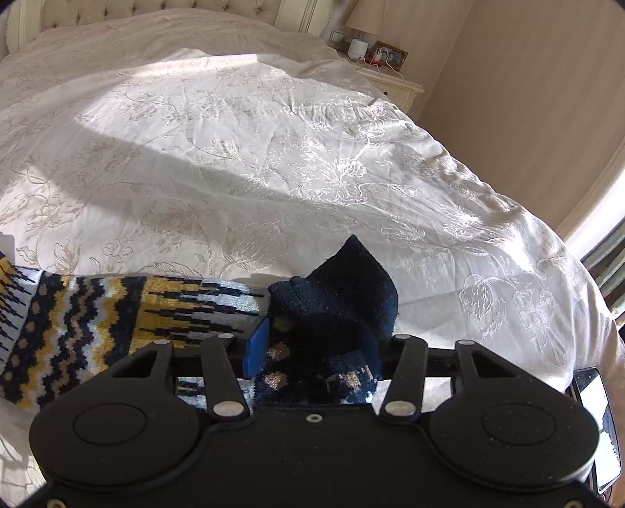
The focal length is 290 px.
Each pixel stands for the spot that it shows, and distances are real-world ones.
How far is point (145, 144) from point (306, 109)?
322mm

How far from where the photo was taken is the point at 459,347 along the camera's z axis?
86mm

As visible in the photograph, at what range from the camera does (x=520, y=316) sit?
20.7 centimetres

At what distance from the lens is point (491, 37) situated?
102.6 centimetres

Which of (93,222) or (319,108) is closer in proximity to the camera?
(93,222)

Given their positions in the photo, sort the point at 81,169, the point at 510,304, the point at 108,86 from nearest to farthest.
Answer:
the point at 510,304, the point at 81,169, the point at 108,86

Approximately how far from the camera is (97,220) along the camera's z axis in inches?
8.81

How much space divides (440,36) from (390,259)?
1.86 m

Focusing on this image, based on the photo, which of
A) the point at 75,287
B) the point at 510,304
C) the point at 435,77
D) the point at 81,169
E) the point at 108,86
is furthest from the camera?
the point at 435,77

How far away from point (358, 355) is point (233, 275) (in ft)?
0.30

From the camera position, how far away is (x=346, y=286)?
0.15 meters

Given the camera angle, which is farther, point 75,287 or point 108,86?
point 108,86

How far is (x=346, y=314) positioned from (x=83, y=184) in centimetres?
33.8

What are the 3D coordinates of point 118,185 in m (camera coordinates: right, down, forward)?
(-0.226, -0.085, 0.269)

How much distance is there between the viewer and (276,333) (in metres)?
0.15

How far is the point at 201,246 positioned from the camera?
194 mm

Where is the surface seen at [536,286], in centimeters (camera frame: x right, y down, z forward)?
(22.7, 2.7, 23.8)

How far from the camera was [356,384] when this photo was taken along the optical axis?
0.413ft

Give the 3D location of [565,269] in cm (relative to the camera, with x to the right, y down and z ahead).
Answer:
(32.0, 1.2, 27.3)

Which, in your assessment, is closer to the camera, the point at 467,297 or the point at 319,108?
the point at 467,297

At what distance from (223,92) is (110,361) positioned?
0.54 meters

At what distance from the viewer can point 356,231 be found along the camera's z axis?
239mm

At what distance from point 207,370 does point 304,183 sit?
28.2 cm
